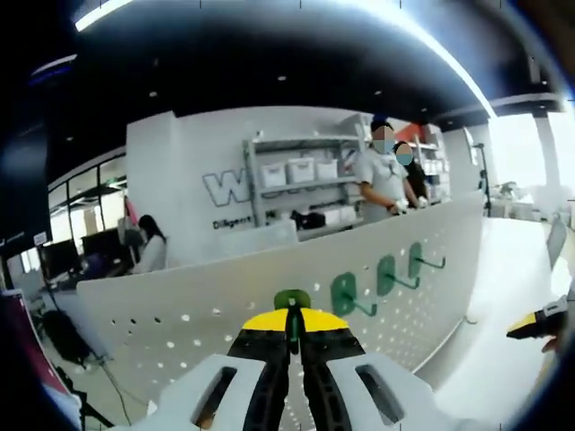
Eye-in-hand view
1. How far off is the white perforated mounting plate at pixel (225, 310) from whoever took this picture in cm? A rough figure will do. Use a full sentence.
The camera sees the white perforated mounting plate at pixel (225, 310) at a depth of 12 centimeters.
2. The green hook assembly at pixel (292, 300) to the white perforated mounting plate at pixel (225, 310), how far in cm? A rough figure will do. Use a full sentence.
distance from the green hook assembly at pixel (292, 300) to the white perforated mounting plate at pixel (225, 310) is roughly 5 centimeters
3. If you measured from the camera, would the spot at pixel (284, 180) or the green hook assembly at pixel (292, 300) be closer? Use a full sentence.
From the camera's viewpoint, the closer of the spot at pixel (284, 180) and the green hook assembly at pixel (292, 300) is the green hook assembly at pixel (292, 300).
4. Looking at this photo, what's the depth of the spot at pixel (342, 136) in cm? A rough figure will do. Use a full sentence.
By my estimate, the spot at pixel (342, 136) is 223 centimeters from the camera.
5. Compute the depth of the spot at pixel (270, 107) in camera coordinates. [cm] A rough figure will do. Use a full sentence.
By my estimate, the spot at pixel (270, 107) is 244 centimeters from the camera.
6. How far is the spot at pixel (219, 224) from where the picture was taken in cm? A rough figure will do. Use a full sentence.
Measured from the camera, the spot at pixel (219, 224) is 239 centimeters away.
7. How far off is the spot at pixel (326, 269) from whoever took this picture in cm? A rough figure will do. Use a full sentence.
In camera coordinates, the spot at pixel (326, 269) has a depth of 14 centimeters.
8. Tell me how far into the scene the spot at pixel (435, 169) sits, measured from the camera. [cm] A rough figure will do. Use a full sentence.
The image puts the spot at pixel (435, 169) at a depth of 305 centimeters.
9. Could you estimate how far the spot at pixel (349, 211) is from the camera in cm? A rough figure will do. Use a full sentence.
The spot at pixel (349, 211) is at a depth of 260 centimeters.
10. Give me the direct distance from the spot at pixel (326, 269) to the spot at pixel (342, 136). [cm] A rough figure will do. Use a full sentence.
Between the spot at pixel (326, 269) and the spot at pixel (342, 136), the distance is 244 centimeters.
